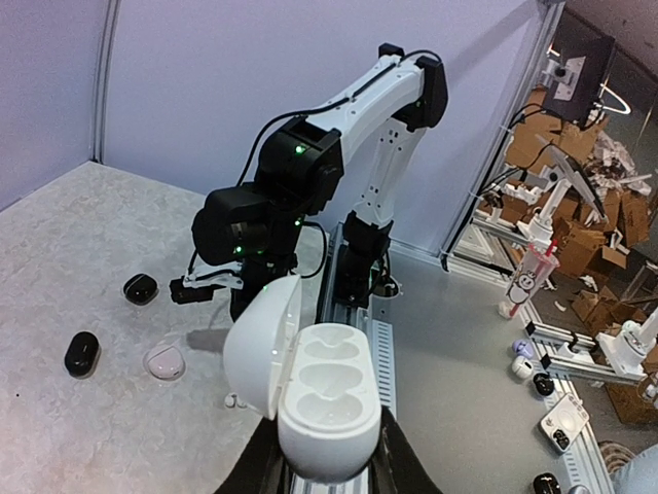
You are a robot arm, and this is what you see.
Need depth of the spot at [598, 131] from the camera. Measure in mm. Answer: 2928 mm.
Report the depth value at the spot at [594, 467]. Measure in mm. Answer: 413 mm.
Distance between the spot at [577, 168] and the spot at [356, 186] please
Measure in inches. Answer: 20.6 in.
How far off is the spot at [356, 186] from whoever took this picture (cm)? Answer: 84.8 cm.
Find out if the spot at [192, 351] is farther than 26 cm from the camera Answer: Yes.
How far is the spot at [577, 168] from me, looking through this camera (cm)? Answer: 60.5 cm.
